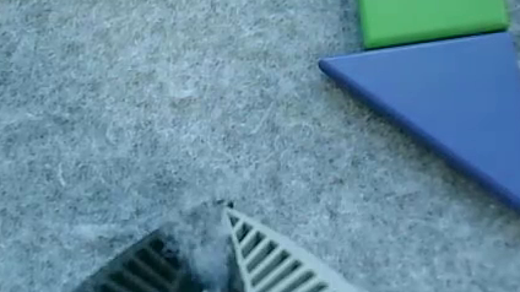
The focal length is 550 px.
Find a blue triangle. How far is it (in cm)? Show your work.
Location: (454, 91)
Edges: (428, 144), (507, 33)
Size in pixels = √((507 − 428)² + (144 − 33)²) = 136 px
Physical size ≈ 3.2 cm
Depth = focal length × physical size ÷ size in pixels = 550 × 3.2 ÷ 136 = 12.9 cm
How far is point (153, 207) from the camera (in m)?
0.156
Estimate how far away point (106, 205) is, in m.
0.160
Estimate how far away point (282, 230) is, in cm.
14.6
